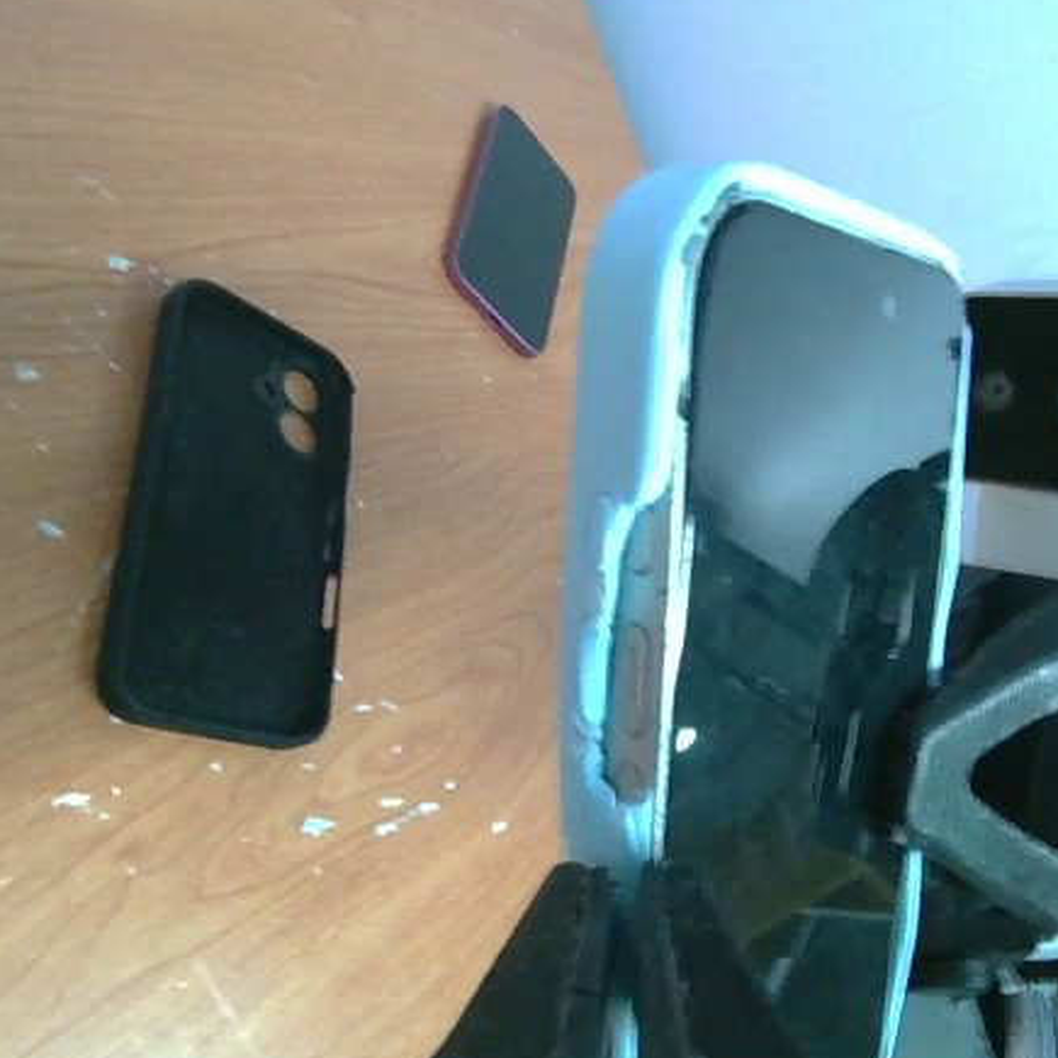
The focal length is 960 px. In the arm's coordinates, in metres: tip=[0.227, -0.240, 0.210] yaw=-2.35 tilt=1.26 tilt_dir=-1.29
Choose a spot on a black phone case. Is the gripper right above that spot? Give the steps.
Black phone case: at (217, 643)
Going straight down, the gripper lands at: (621, 920)
Error right in the image ~ 0.066 m (measured in the arm's xy plane; from this camera angle, the point appears left of the landing spot)
Error up in the image ~ 0.113 m
Image right, in the arm's axes = (cos(yaw), sin(yaw)) = (cos(-2.35), sin(-2.35)) = (-0.703, -0.711)
Image up, in the arm's axes = (-sin(yaw), cos(yaw)) = (0.711, -0.703)
Move = error right * image right + error up * image up = 0.066 * (-0.703, -0.711) + 0.113 * (0.711, -0.703) = (0.034, -0.126) m
Goal = tip + move = (0.227, -0.240) + (0.034, -0.126) = (0.261, -0.366) m
Length of the move = sqrt(0.034**2 + (-0.126)**2) = 0.131 m
Lined up (within 0.02 m)? 0.131 >= 0.02, so no
